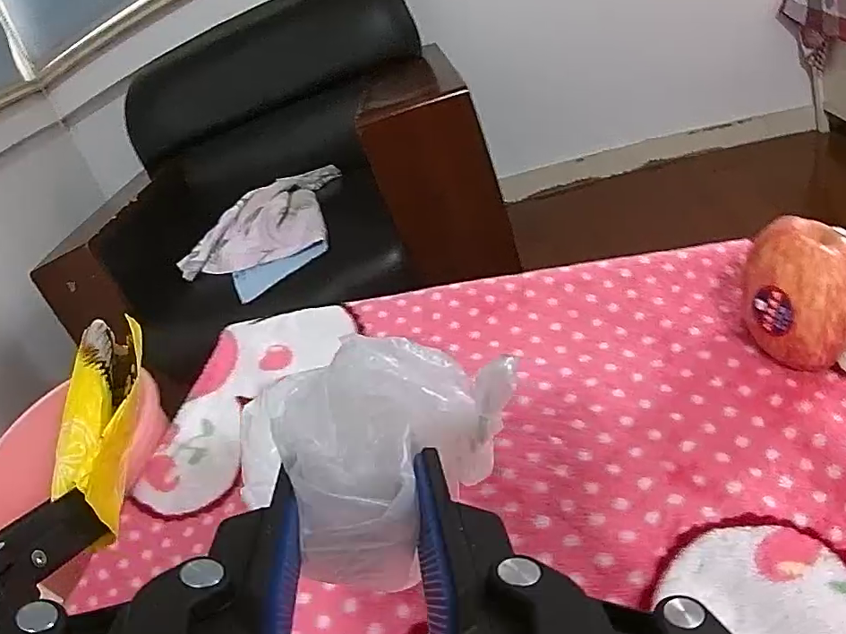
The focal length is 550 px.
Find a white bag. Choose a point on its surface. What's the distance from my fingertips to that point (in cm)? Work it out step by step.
Where the fingertips would meet: at (362, 478), depth: about 12.9 cm
White bag: at (347, 425), depth: about 12.6 cm
Ahead = object depth - fingertip depth = 12.6 - 12.9 = -0.3 cm
Right of the fingertips: about -0.4 cm
Down from the fingertips: about -1.4 cm
Total distance = sqrt(ahead^2 + right^2 + down^2) = sqrt((-0.3)^2 + (-0.4)^2 + (-1.4)^2) = 1.5 cm
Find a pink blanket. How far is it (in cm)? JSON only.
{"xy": [661, 458], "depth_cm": 24.2}
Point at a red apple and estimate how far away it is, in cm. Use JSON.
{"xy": [805, 276], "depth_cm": 20.6}
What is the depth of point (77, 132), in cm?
158.3
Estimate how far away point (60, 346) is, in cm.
144.0
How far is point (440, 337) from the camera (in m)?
0.386
